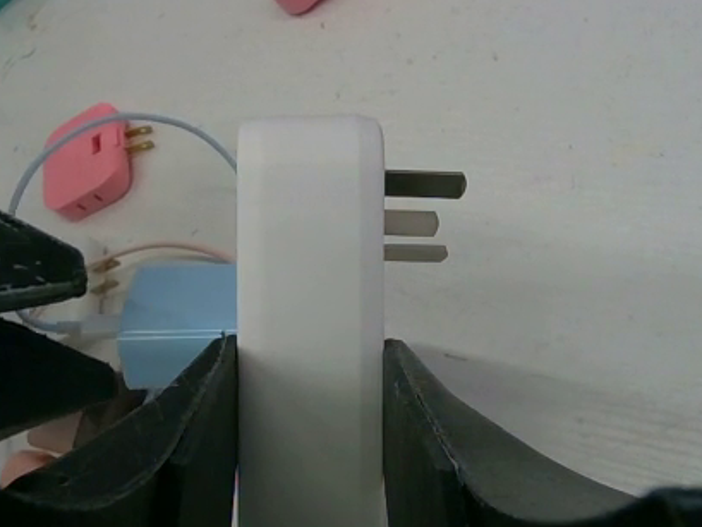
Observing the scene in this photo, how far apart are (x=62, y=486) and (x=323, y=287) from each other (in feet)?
0.235

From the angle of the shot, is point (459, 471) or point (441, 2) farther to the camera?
point (441, 2)

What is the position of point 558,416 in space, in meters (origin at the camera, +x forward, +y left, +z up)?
(0.247, -0.075, -0.055)

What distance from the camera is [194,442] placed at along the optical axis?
0.090 meters

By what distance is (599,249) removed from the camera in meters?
0.266

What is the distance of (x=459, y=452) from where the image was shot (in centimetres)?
8.5

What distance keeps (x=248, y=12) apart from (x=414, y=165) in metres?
0.170

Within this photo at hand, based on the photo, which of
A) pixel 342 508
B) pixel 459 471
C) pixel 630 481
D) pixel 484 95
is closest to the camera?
pixel 459 471

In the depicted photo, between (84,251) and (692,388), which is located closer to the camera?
(692,388)

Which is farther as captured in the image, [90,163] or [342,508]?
[90,163]

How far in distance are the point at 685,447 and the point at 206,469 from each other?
0.617 feet

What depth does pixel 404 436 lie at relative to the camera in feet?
0.349

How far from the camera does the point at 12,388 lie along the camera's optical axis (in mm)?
240

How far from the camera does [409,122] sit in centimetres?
32.8

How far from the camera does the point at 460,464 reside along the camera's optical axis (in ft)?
0.264

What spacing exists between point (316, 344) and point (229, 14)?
1.109ft

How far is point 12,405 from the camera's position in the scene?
0.780 ft

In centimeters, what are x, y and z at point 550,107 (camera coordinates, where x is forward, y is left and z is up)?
(30.1, -8.7, 6.8)

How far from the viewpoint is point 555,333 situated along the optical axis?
260 mm

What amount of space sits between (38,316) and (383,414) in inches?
10.93

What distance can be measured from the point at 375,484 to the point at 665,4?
26.3 centimetres

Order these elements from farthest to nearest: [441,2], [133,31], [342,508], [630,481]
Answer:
1. [133,31]
2. [441,2]
3. [630,481]
4. [342,508]

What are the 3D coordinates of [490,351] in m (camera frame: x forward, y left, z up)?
(0.267, -0.054, -0.034)
